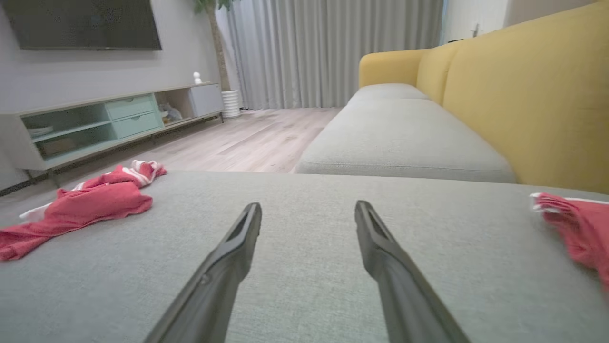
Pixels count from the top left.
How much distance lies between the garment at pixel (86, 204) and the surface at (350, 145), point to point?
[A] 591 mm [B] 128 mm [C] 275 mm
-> A
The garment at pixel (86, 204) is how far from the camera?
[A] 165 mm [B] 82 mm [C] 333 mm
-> C
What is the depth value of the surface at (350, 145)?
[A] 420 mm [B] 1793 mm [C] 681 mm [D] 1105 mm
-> C
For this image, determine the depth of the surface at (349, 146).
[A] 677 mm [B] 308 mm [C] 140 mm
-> A
